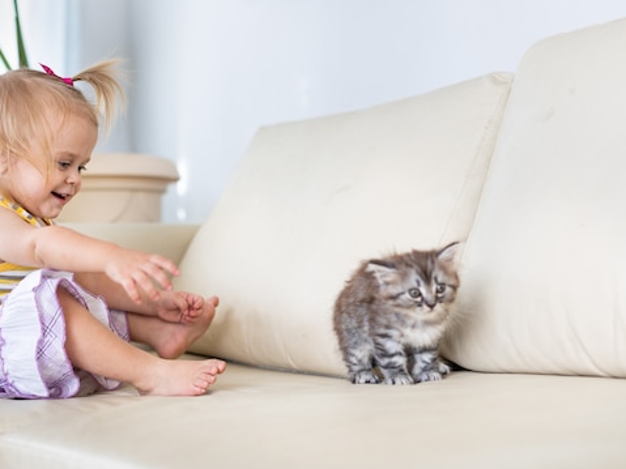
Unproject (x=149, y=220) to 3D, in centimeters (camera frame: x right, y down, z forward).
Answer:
(-50, -4, 291)

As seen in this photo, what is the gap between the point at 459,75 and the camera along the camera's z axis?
221 cm

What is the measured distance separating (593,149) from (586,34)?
240 mm

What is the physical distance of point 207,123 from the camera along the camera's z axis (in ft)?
10.5

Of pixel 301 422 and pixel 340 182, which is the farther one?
pixel 340 182

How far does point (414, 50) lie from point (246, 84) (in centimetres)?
80

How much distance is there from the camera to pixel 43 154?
5.38 ft

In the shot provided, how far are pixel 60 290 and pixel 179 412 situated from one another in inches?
15.7

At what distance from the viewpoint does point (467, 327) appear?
1.47 metres

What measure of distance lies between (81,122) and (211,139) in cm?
152

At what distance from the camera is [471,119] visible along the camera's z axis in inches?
64.2

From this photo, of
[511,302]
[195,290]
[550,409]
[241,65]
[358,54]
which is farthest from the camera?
[241,65]

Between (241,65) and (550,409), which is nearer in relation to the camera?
(550,409)

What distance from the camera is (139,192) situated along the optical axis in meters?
2.86

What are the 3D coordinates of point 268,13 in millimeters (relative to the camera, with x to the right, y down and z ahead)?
(-134, -667, 2883)

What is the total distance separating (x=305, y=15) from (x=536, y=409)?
1.89m

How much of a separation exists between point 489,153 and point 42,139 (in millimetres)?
764

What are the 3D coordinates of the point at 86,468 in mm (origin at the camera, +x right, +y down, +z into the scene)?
(-245, 253, 1024)

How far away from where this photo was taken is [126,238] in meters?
2.17

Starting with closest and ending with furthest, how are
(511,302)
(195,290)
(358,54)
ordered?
1. (511,302)
2. (195,290)
3. (358,54)

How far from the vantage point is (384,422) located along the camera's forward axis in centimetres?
102

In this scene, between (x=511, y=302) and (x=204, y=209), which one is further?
(x=204, y=209)

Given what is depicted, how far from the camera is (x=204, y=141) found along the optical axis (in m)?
3.23
